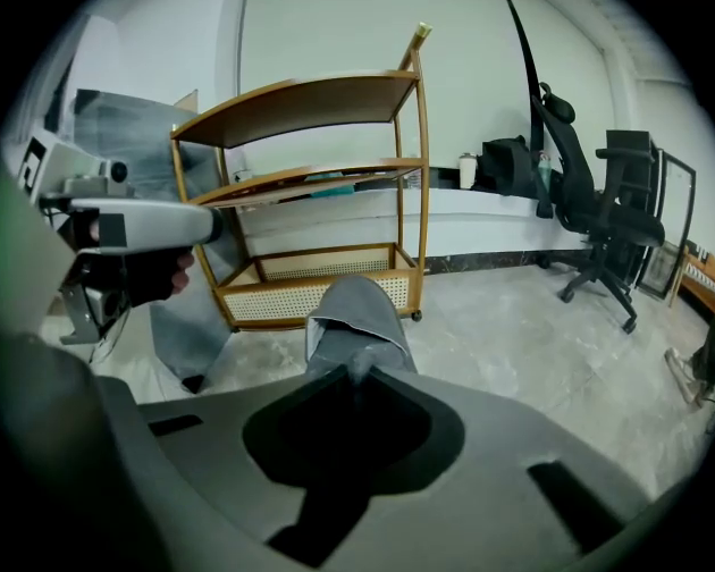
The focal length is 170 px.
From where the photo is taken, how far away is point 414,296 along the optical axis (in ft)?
1.617

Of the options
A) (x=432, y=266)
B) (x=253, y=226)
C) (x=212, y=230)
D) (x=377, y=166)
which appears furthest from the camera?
(x=432, y=266)

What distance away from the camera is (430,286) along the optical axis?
71.0 centimetres

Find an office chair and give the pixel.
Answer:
[605,212]

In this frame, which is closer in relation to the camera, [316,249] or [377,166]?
[377,166]

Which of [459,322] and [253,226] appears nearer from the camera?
[459,322]

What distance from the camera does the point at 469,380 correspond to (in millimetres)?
343

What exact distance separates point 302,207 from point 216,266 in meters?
0.381

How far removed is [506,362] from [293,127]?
0.976 m

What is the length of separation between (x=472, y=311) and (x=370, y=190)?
58.7 cm

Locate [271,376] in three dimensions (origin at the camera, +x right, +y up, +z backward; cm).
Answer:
(-23.2, -24.6, -40.5)

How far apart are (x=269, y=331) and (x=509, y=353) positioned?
2.500ft

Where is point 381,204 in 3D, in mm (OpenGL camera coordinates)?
(94, 311, -611)

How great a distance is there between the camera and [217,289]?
1.471 feet

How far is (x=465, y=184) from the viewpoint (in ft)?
2.272

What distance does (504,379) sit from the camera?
31.9cm

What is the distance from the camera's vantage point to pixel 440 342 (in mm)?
458

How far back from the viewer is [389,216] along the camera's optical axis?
25.10 inches

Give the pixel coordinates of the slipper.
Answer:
[356, 317]
